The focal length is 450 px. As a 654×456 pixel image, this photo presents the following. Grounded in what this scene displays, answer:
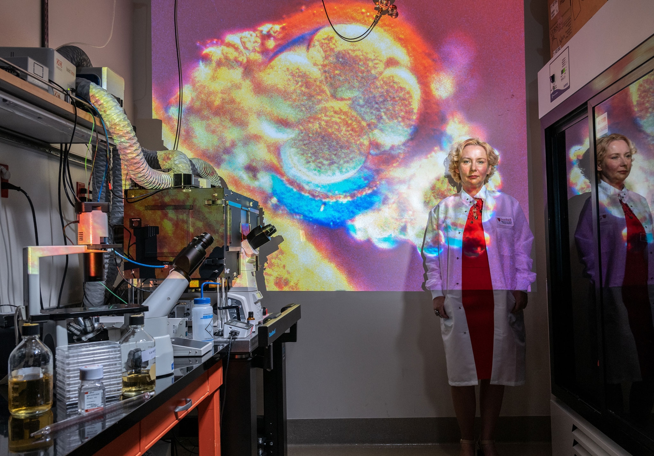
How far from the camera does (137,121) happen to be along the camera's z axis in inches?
113

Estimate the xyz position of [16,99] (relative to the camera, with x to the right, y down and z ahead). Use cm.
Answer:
(-94, -39, 137)

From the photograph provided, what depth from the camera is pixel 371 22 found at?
2.86 meters

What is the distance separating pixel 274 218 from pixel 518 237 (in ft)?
4.82

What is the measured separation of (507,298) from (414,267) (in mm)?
555

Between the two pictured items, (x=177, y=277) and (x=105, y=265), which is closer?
(x=177, y=277)

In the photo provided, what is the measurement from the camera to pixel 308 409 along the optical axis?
278cm

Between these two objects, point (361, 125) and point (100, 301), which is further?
point (361, 125)

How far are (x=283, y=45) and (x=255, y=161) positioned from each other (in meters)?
0.76

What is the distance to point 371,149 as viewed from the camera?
2811 millimetres

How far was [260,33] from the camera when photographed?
2.87 metres

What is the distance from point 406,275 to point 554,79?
4.40 feet

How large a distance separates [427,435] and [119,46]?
9.89 ft

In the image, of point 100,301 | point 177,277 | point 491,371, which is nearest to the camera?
point 177,277

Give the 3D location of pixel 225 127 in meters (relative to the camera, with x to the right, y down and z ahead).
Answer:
(-0.64, -0.63, 2.84)

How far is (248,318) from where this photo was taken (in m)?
1.85

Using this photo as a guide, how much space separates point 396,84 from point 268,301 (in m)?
1.58

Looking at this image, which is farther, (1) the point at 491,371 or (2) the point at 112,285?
(1) the point at 491,371

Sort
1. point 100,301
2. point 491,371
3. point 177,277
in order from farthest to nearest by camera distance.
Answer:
1. point 491,371
2. point 100,301
3. point 177,277

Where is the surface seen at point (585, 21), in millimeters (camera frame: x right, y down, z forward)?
(1264, -1008, 2201)

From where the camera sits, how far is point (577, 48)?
2.03 metres

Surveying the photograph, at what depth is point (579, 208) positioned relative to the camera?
2.24 metres

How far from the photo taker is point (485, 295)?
2.62 metres
